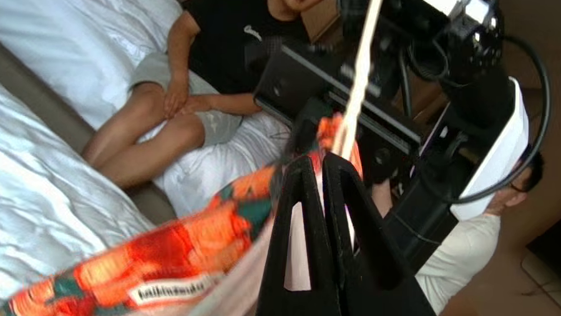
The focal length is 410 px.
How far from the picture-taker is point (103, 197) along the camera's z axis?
0.746 metres

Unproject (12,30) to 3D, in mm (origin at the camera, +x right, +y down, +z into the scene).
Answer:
(-926, -438, 1418)

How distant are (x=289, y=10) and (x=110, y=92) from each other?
2.617ft

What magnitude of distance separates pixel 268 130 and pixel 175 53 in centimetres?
53.0

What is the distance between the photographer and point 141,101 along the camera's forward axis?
4.367 feet

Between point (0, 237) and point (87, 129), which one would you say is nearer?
point (0, 237)

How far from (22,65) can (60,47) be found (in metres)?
0.180

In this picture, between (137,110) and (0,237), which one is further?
(137,110)

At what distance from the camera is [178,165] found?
136.6cm

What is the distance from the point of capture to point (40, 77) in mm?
1434

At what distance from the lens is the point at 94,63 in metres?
1.402

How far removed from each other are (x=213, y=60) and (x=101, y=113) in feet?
1.595

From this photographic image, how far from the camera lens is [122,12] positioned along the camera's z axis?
1540mm

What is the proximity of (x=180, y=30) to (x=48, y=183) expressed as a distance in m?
1.077

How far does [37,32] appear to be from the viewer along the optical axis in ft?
4.598

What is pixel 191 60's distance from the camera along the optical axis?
1.630 m

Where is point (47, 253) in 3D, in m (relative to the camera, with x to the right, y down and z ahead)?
(-0.329, 0.136, 0.558)

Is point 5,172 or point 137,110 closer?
point 5,172

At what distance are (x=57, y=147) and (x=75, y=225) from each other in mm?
203

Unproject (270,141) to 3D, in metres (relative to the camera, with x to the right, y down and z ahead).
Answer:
(-0.045, -0.067, 1.737)

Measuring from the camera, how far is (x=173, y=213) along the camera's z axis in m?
1.388
